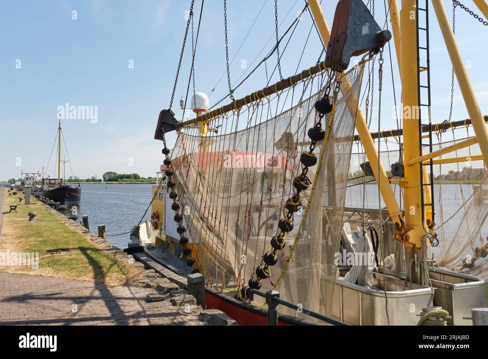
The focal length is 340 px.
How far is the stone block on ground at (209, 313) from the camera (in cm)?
480.5
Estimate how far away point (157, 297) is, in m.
5.551
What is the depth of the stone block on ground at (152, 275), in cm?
707.0
